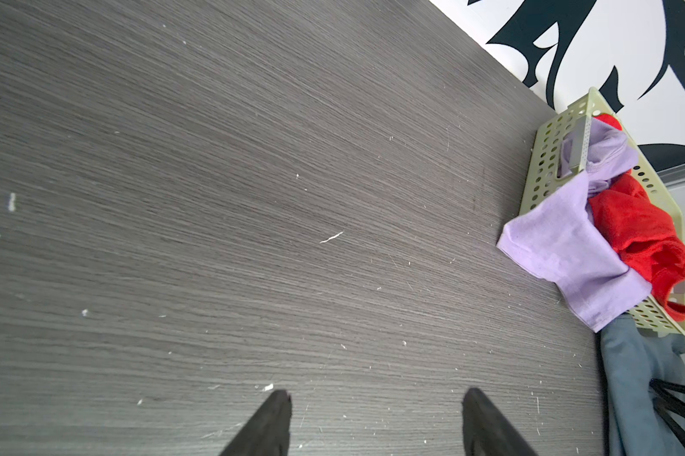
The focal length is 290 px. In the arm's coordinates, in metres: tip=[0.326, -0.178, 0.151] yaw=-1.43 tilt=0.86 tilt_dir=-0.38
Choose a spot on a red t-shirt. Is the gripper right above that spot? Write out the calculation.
Red t-shirt: pixel (637, 229)
Where the gripper would land: (275, 363)
Offset right in the picture ≈ 0.345 m
Offset up in the picture ≈ 0.116 m
Picture right, in the arm's axes = (cos(yaw), sin(yaw)) = (cos(-1.43), sin(-1.43)) = (0.140, -0.990)
Picture up, in the arm's axes = (-sin(yaw), cos(yaw)) = (0.990, 0.140)
Move = offset right * picture right + offset up * picture up = 0.345 * (0.140, -0.990) + 0.116 * (0.990, 0.140) = (0.163, -0.325) m
Goal = tip + move = (0.326, -0.178) + (0.163, -0.325) = (0.489, -0.503) m
Length of the move = sqrt(0.163^2 + (-0.325)^2) = 0.364 m
Lined up (within 0.02 m)? 0.364 >= 0.02, so no
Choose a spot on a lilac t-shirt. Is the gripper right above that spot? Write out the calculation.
Lilac t-shirt: pixel (565, 252)
Where the gripper would land: (275, 363)
Offset right in the picture ≈ 0.319 m
Offset up in the picture ≈ 0.102 m
Picture right, in the arm's axes = (cos(yaw), sin(yaw)) = (cos(-1.43), sin(-1.43)) = (0.140, -0.990)
Picture up, in the arm's axes = (-sin(yaw), cos(yaw)) = (0.990, 0.140)
Move = offset right * picture right + offset up * picture up = 0.319 * (0.140, -0.990) + 0.102 * (0.990, 0.140) = (0.146, -0.302) m
Goal = tip + move = (0.326, -0.178) + (0.146, -0.302) = (0.472, -0.480) m
Length of the move = sqrt(0.146^2 + (-0.302)^2) = 0.335 m
Lined up (within 0.02 m)? 0.335 >= 0.02, so no
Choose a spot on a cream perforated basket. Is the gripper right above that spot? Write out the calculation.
Cream perforated basket: pixel (548, 150)
Where the gripper would land: (275, 363)
Offset right in the picture ≈ 0.346 m
Offset up in the picture ≈ 0.247 m
Picture right, in the arm's axes = (cos(yaw), sin(yaw)) = (cos(-1.43), sin(-1.43)) = (0.140, -0.990)
Picture up, in the arm's axes = (-sin(yaw), cos(yaw)) = (0.990, 0.140)
Move = offset right * picture right + offset up * picture up = 0.346 * (0.140, -0.990) + 0.247 * (0.990, 0.140) = (0.293, -0.308) m
Goal = tip + move = (0.326, -0.178) + (0.293, -0.308) = (0.619, -0.486) m
Length of the move = sqrt(0.293^2 + (-0.308)^2) = 0.425 m
Lined up (within 0.02 m)? 0.425 >= 0.02, so no
